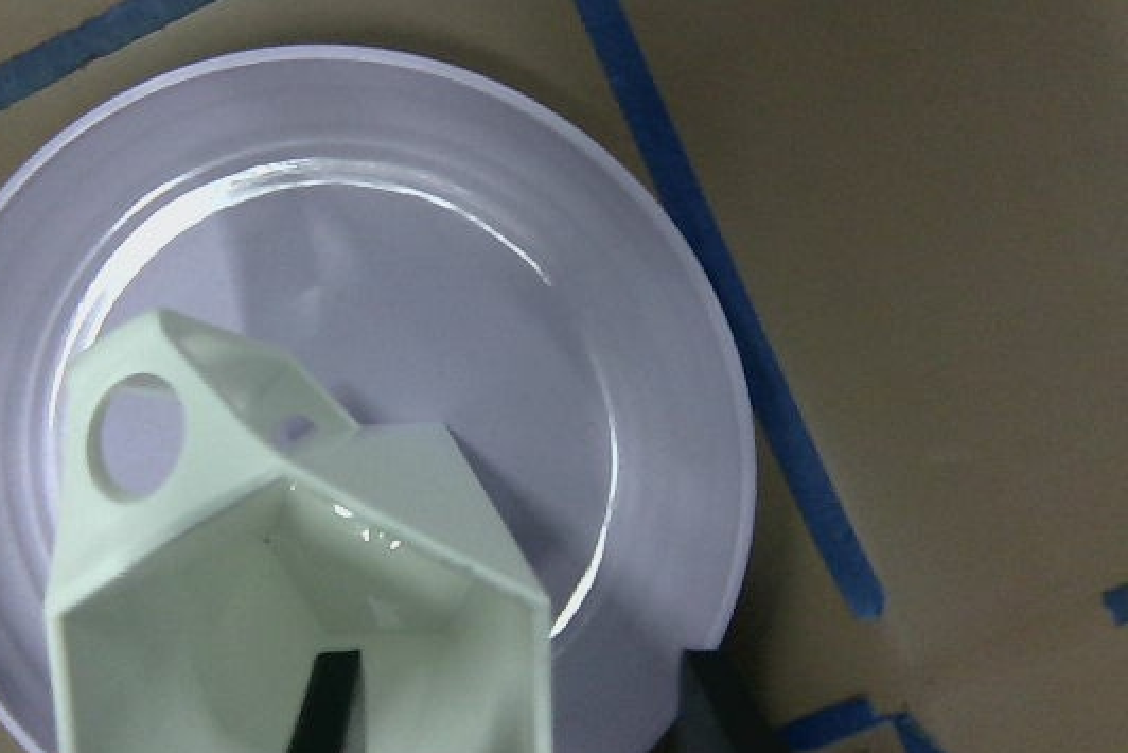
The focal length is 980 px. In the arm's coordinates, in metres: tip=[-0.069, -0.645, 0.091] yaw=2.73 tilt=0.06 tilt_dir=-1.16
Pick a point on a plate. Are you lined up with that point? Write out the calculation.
Plate: at (380, 215)
Spot straight below the gripper: (523, 540)
Offset right in the picture ≈ -0.034 m
Offset up in the picture ≈ 0.082 m
Picture right, in the arm's axes = (cos(yaw), sin(yaw)) = (cos(2.73), sin(2.73)) = (-0.916, 0.400)
Picture up, in the arm's axes = (-sin(yaw), cos(yaw)) = (-0.400, -0.916)
Move = offset right * picture right + offset up * picture up = -0.034 * (-0.916, 0.400) + 0.082 * (-0.400, -0.916) = (-0.002, -0.089) m
Target = tip + move = (-0.069, -0.645) + (-0.002, -0.089) = (-0.071, -0.734) m
Distance to move = sqrt((-0.002)^2 + (-0.089)^2) = 0.089 m
Lined up (within 0.02 m)? 0.089 >= 0.02, so no
